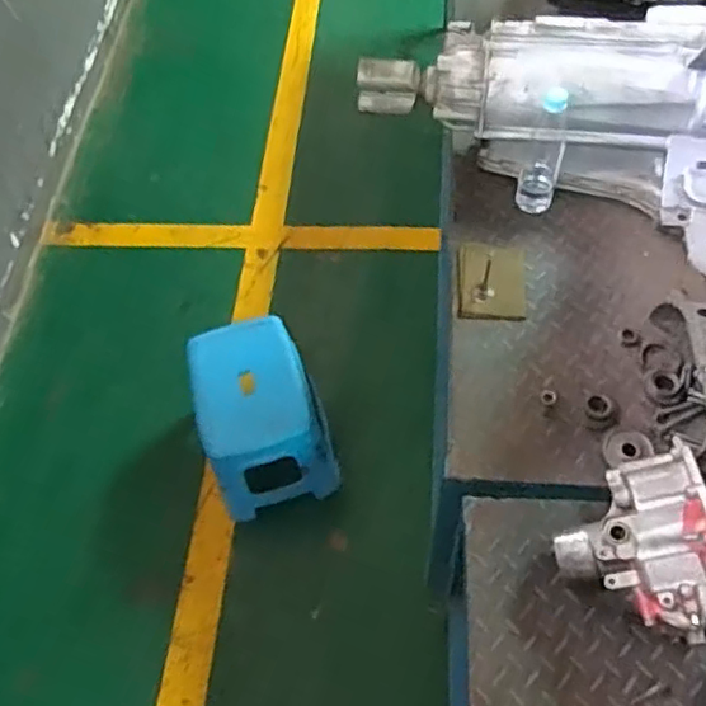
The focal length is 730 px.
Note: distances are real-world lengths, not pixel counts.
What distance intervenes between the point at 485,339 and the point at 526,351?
0.063 meters

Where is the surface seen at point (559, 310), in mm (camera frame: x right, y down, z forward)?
(325, -67, 1150)

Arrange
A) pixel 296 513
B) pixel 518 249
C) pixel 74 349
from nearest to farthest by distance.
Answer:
pixel 518 249, pixel 296 513, pixel 74 349

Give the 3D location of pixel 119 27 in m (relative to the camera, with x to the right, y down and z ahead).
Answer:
(-0.787, -1.101, 2.463)

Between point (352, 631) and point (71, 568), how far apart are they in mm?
655

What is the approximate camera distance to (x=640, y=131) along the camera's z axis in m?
1.173

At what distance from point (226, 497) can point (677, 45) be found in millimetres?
1218

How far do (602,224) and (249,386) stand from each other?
0.753m

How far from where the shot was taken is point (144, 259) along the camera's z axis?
192.9cm

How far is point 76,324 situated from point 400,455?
90.1 centimetres

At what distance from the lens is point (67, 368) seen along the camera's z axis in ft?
6.085

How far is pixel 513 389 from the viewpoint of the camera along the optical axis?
1068 mm

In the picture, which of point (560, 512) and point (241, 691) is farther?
point (241, 691)

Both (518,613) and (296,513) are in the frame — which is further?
(296,513)

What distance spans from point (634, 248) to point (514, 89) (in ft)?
1.064

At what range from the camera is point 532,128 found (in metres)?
1.151

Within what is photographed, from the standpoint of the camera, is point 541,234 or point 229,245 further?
point 229,245

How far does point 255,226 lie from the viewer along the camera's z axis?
6.858ft

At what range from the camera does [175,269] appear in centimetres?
194.1

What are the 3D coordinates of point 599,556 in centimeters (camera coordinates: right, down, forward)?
(29.0, 23.9, 85.5)

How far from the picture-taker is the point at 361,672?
1475mm

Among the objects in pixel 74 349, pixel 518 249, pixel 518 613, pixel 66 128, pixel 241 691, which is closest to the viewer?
pixel 518 613

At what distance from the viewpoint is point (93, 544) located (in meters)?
1.682
